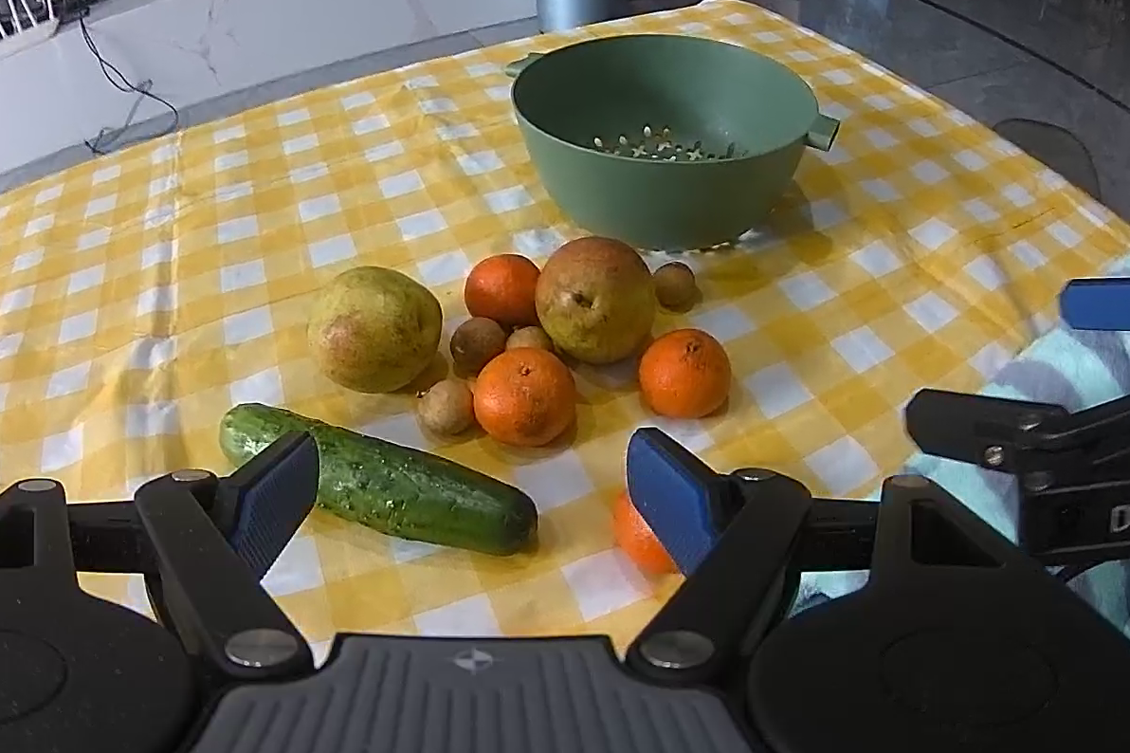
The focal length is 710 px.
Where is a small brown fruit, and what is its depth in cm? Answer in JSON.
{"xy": [476, 344], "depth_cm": 35.4}
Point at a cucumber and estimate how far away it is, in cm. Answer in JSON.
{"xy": [397, 490], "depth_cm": 27.3}
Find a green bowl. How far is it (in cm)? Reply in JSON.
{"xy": [587, 96], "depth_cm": 50.1}
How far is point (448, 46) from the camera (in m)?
1.808
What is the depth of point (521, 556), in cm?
27.7
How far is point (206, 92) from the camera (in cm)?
171.5
